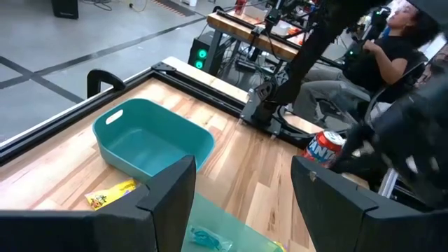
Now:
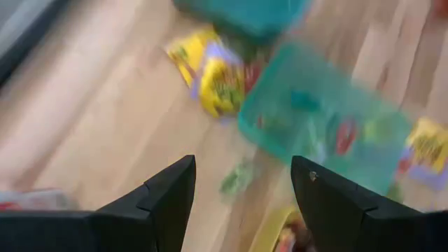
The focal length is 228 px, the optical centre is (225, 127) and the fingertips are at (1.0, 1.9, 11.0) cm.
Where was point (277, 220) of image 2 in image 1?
out of view
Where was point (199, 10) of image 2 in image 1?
[124, 168]
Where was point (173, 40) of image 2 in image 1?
[97, 190]
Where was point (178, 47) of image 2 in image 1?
[99, 194]
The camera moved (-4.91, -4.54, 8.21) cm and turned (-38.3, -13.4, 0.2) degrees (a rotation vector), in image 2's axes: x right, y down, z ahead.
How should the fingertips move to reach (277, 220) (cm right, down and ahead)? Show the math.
Same point in image 1: out of view, so can't triangulate
Estimated depth ~ 23.9 cm
Right of the camera = (x - centre x) * depth / focal length = (277 - 225) * 23.9 / 228 = 5.5 cm
Down from the camera = (y - centre y) * depth / focal length = (220 - 127) * 23.9 / 228 = 9.7 cm
Offset = (right, down, depth) - fingertips = (5.5, 9.7, 23.9) - (1.0, 1.9, 11.0) = (4.5, 7.8, 12.9) cm
Between the fingers? no
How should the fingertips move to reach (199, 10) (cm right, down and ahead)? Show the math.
Same point in image 1: (124, 168)
Lens distortion: small, but the parallax is too slight for a reliable depth
Estimated depth ~ 30.4 cm
Right of the camera ~ -3.5 cm
Down from the camera ~ -15.8 cm
Offset = (right, down, depth) - fingertips = (-3.5, -15.8, 30.4) - (1.0, 1.9, 11.0) = (-4.5, -17.7, 19.4) cm
Between the fingers? no
